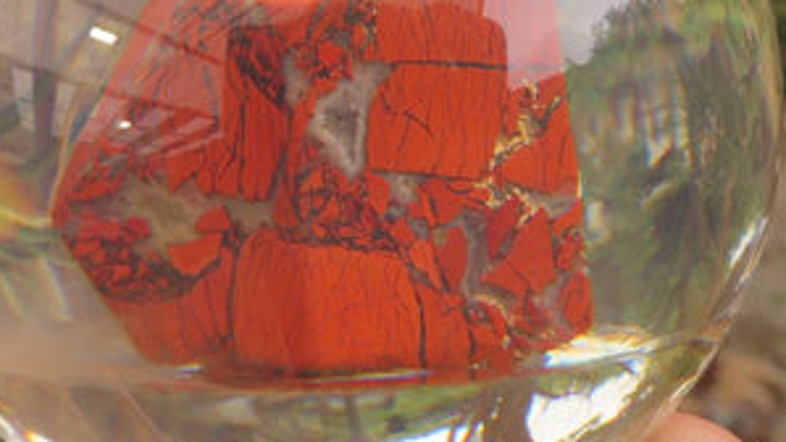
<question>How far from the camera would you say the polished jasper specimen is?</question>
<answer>The depth is 94 mm.</answer>
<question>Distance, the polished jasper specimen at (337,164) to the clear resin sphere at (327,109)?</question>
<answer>~4 mm</answer>
